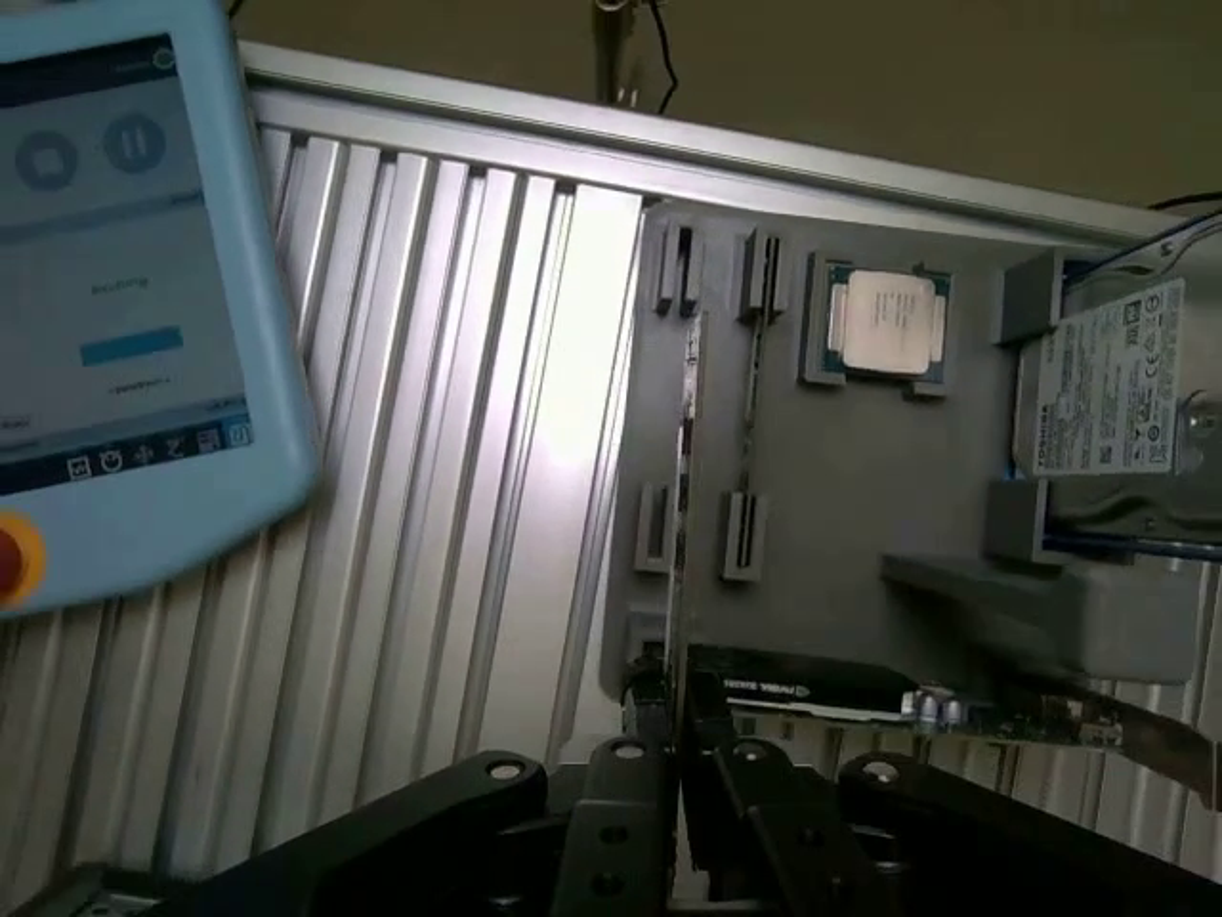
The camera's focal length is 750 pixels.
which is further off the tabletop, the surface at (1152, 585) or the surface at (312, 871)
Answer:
surface at (312, 871)
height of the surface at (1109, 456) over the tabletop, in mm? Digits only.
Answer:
69
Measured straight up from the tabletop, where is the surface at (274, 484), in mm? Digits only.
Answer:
37
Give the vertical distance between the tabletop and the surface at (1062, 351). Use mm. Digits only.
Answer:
37
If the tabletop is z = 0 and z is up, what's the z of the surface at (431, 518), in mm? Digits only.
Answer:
0
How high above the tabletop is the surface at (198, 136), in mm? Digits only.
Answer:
48
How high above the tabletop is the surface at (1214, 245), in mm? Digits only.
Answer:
103
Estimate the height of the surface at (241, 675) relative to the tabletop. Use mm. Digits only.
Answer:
0
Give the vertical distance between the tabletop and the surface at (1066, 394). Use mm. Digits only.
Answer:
42
